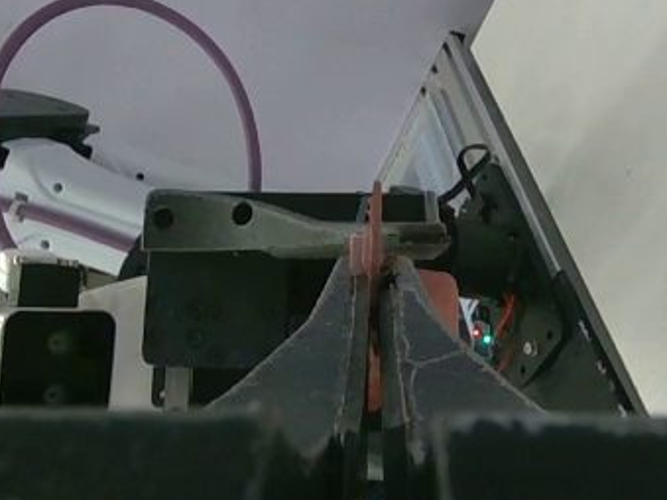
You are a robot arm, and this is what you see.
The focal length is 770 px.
**Question:** From the camera's point of view, which is nearer: the point at (400, 103) or the point at (589, 249)?
**Answer:** the point at (589, 249)

**Question:** Find the depth of the point at (579, 436). I need it in millimeters.
**Answer:** 34 mm

**Question:** what's the real distance the point at (579, 436) to the point at (616, 111)
I need it in millimeters.
**Answer:** 531 mm

**Question:** Find the distance between the point at (136, 378) and the camera. I need it in millimeters.
**Answer:** 294 mm

**Question:** What distance separates the point at (632, 142) from the camera in millimeters?
**Answer:** 499 mm

**Question:** the depth at the point at (518, 67) in millimeters?
**Answer:** 661 mm

